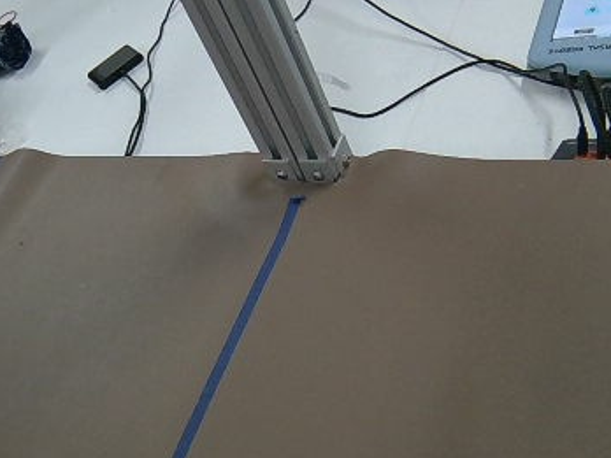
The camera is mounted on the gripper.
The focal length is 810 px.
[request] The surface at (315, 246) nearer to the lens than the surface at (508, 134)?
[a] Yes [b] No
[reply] [a]
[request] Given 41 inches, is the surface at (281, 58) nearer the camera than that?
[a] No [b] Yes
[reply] [b]
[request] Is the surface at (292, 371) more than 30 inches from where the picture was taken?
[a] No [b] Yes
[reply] [a]
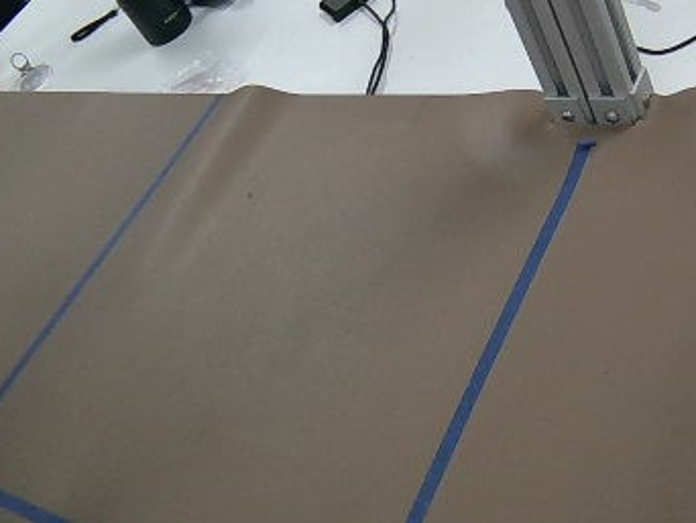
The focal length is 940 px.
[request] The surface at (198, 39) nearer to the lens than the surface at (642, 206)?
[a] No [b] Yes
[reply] [a]
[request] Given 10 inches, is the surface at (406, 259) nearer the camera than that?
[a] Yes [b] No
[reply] [b]
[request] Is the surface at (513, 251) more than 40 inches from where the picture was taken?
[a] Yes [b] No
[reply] [b]
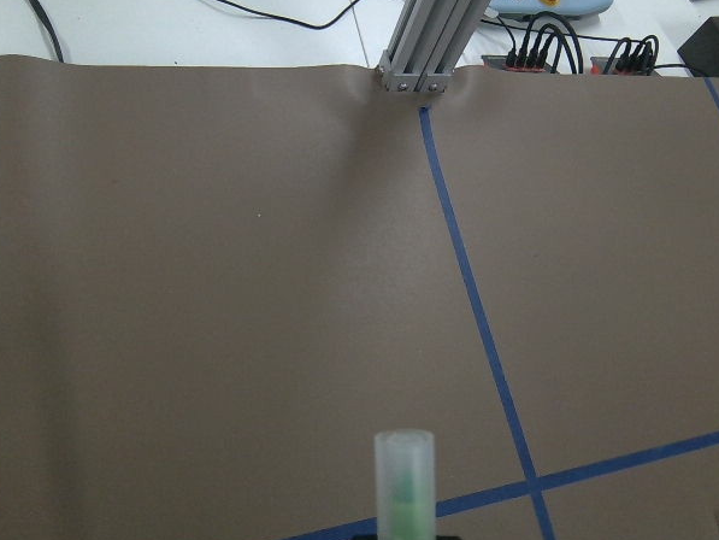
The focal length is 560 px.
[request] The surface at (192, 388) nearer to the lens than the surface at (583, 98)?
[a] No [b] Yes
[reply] [b]
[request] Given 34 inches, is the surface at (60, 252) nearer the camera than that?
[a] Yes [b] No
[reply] [a]
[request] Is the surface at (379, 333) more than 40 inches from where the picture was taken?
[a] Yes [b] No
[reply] [b]
